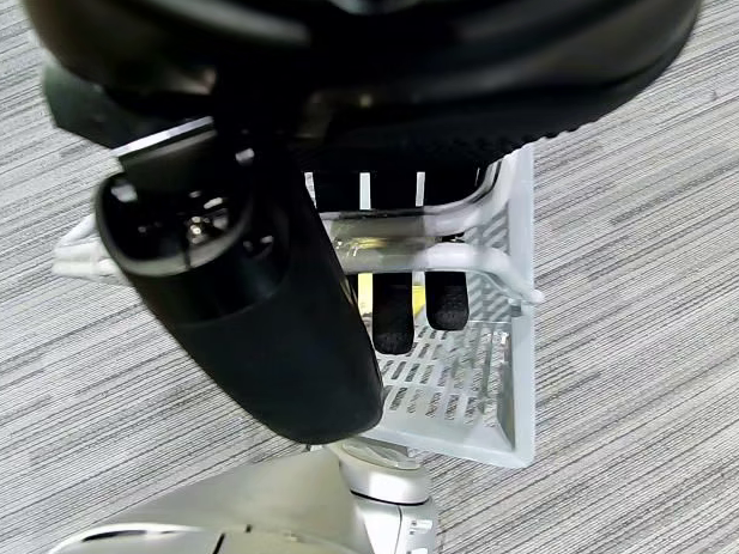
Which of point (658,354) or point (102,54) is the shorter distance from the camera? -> Point (102,54) is closer to the camera.
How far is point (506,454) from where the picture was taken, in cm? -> I'd say 23.7 cm.
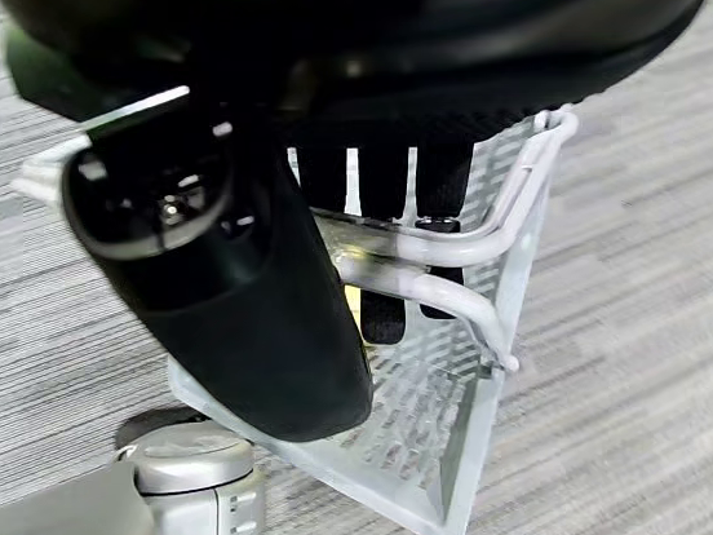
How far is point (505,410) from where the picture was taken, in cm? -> I'd say 59.8 cm.
